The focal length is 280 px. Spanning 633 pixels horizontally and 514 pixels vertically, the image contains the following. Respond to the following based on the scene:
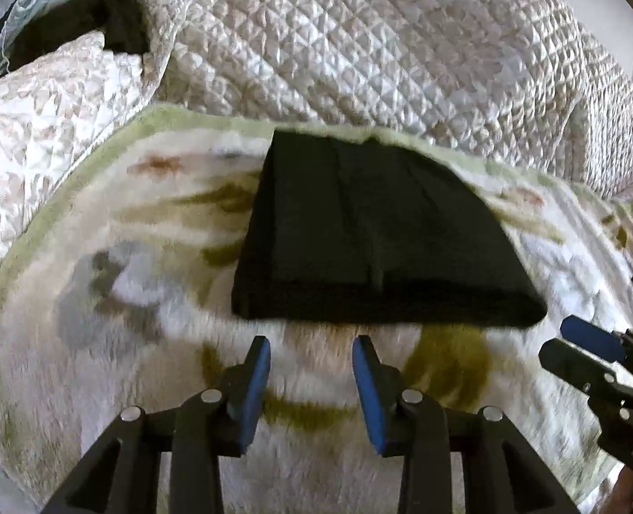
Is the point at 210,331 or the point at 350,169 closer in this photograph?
the point at 210,331

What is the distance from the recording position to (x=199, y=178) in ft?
0.78

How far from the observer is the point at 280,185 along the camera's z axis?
0.646 feet

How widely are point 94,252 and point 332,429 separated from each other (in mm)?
192

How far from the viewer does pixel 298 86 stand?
1.203ft

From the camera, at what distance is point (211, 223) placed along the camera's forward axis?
197 millimetres

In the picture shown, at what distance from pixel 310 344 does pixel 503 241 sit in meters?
0.17

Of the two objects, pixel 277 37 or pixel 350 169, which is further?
pixel 277 37

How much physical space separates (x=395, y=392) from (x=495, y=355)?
4.28 inches

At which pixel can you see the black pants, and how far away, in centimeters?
(377,236), 16.4 centimeters

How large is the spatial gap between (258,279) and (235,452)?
0.323 ft

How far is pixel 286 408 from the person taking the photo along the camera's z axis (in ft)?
0.38

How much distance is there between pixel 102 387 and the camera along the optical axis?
0.310 feet

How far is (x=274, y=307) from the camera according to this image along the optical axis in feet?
0.48

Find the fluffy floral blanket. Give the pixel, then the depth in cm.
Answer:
(88, 321), 11.7 cm

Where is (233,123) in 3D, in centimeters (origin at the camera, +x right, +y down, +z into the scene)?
(-11.5, -19.0, 34.6)

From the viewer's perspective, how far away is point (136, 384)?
102 mm

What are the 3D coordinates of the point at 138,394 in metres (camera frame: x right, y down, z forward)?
(-0.084, 0.064, 0.099)

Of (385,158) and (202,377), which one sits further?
(385,158)
